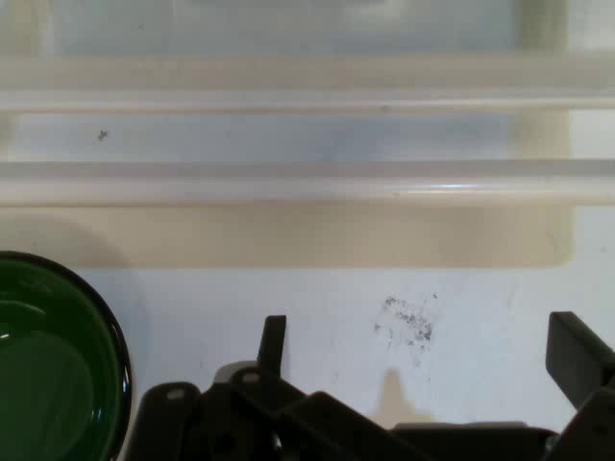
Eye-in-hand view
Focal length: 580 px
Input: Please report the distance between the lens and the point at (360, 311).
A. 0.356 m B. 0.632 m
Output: A.
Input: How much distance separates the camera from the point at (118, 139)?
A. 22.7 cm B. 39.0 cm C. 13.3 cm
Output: B.
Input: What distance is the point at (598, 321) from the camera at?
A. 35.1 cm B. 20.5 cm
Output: A.
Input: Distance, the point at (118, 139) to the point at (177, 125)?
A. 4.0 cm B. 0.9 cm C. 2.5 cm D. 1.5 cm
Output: A.
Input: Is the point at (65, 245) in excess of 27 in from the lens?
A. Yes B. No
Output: B.
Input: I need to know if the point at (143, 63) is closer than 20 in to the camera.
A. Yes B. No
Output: A.
